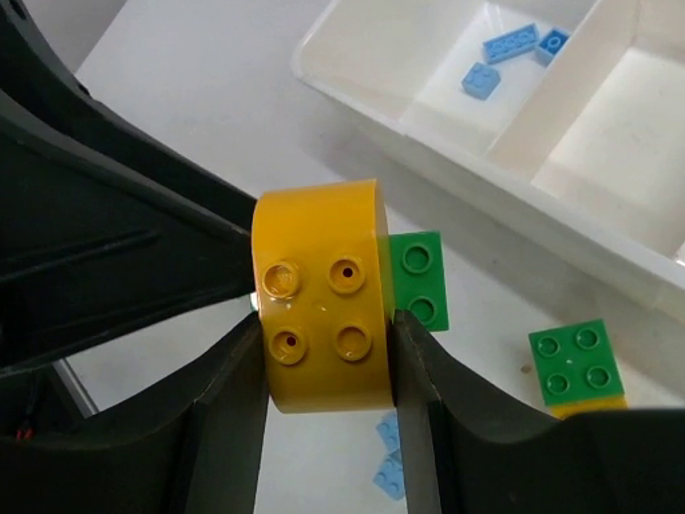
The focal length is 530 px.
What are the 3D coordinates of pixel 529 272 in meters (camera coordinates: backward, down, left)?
(-0.275, 0.008, -0.098)

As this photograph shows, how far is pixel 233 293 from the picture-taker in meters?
0.15

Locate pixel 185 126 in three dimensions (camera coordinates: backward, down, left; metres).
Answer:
(-0.441, -0.109, 0.131)

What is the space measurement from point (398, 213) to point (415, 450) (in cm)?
24.1

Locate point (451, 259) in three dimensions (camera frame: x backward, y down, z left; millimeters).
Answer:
(-297, 1, -61)

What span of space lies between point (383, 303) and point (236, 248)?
46 mm

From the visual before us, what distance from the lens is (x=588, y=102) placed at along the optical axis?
0.28m

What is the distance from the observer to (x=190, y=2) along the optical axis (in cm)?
49.3

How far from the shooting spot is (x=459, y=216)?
11.93 inches

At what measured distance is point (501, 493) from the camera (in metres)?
0.05

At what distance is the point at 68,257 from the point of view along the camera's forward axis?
0.13 metres

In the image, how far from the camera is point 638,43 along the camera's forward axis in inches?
10.90

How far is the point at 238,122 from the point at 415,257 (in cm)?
29.6

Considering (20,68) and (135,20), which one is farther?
(135,20)

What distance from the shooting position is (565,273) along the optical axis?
26.7 centimetres

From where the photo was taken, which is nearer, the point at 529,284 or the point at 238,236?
the point at 238,236

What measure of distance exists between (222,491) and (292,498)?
0.765 ft

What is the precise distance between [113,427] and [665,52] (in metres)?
0.31

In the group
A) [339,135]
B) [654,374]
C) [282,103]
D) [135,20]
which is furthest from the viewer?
[135,20]

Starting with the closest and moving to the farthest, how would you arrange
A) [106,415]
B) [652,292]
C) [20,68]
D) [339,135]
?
[106,415] → [20,68] → [652,292] → [339,135]

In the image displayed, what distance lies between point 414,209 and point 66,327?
0.22 meters

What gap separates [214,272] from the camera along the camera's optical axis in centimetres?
14.8

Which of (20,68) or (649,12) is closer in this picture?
(20,68)
